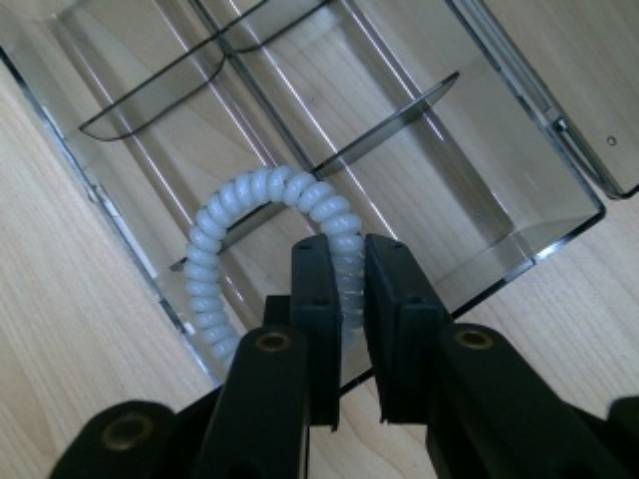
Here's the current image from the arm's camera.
Tell me: the point at (258, 184) or the point at (376, 454), which is nearer the camera?
(A) the point at (258, 184)
(B) the point at (376, 454)
Answer: A
Tell me: the point at (130, 386) or the point at (516, 108), which is nearer the camera?
(A) the point at (516, 108)
(B) the point at (130, 386)
Answer: A
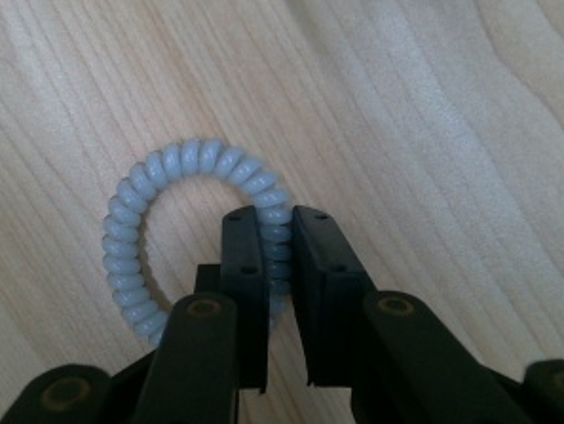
Tell me: the point at (236, 242) or the point at (59, 120), which is nearer the camera?
(A) the point at (59, 120)
(B) the point at (236, 242)
Answer: B
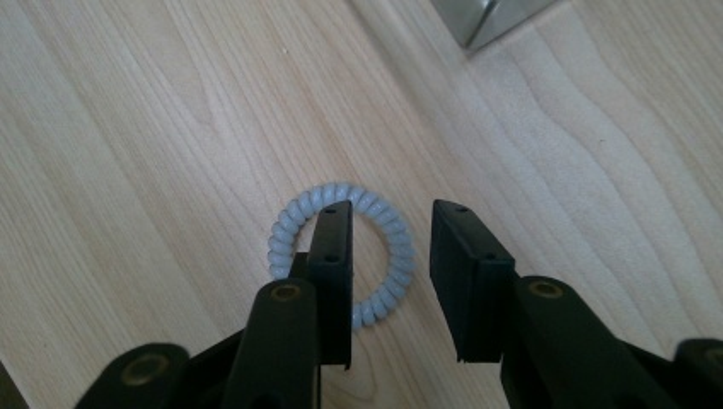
Tell me: the point at (181, 97) or the point at (159, 351), which is nearer the camera?
(A) the point at (159, 351)
(B) the point at (181, 97)
Answer: A
